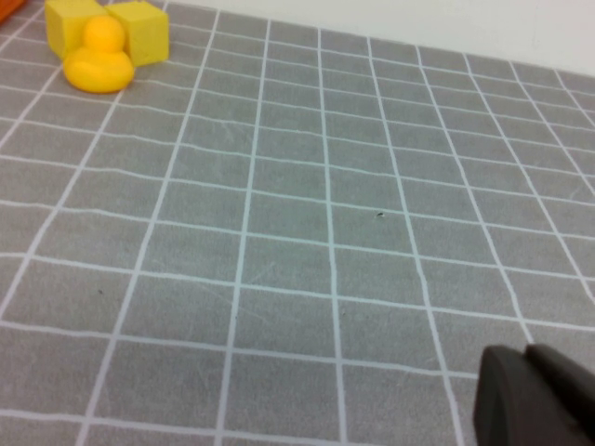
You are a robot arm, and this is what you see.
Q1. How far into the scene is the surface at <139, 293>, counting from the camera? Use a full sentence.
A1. The surface at <139, 293> is at a depth of 26.5 centimetres.

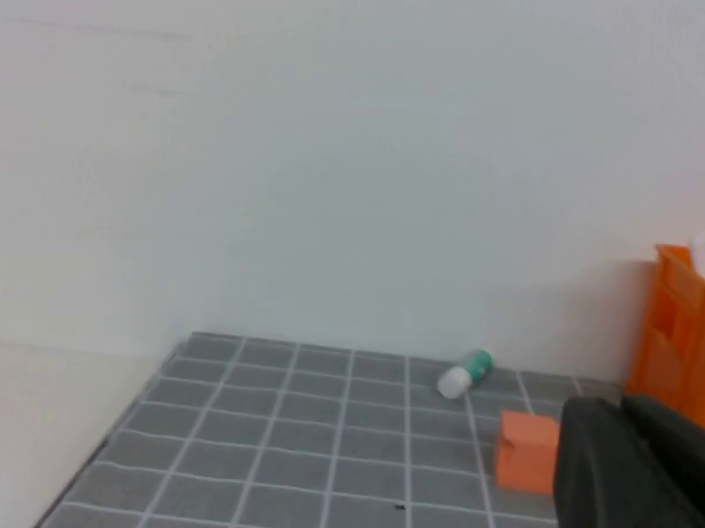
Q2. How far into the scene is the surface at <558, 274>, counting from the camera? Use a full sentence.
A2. The surface at <558, 274> is at a depth of 59.0 centimetres.

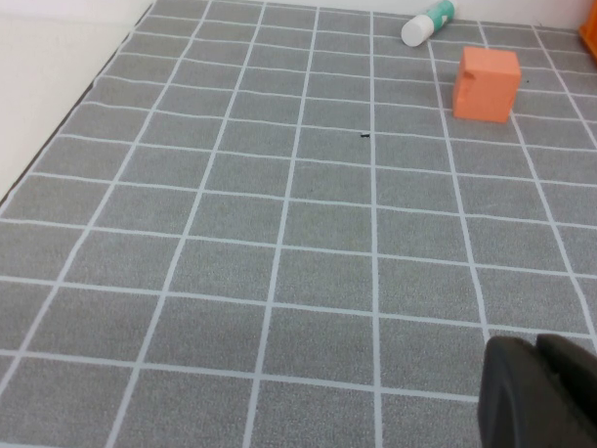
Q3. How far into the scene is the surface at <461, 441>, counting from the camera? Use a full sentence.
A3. The surface at <461, 441> is at a depth of 22.8 centimetres.

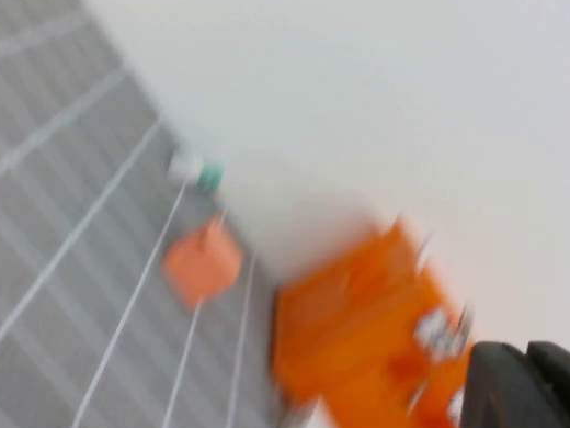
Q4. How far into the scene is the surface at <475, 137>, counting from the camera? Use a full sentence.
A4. The surface at <475, 137> is at a depth of 57.7 centimetres.

